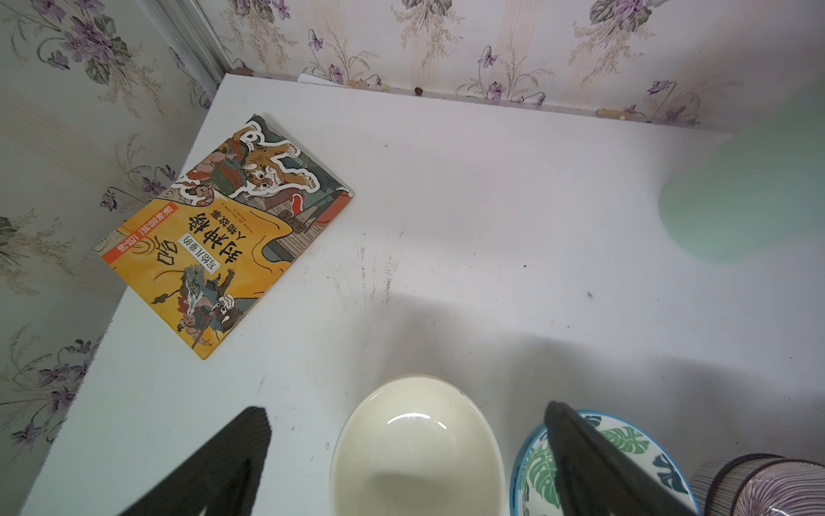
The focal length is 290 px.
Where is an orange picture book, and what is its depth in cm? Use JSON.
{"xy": [202, 251], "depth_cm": 32.5}
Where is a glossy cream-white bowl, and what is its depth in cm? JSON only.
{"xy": [417, 457], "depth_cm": 23.5}
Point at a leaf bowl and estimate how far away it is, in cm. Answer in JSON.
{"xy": [534, 495], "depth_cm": 22.7}
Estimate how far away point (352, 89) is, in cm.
41.1
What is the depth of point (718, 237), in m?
0.280
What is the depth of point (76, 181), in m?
0.317
